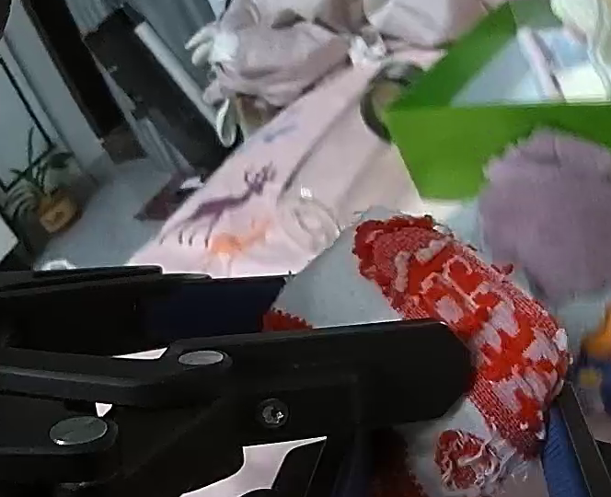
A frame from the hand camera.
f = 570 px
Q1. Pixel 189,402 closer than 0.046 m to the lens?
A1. no

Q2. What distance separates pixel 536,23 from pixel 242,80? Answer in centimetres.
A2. 36.2 cm

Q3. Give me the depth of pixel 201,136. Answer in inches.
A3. 58.4 in

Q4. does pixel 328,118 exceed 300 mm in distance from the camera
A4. yes

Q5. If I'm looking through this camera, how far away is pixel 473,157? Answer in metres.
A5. 0.323 m

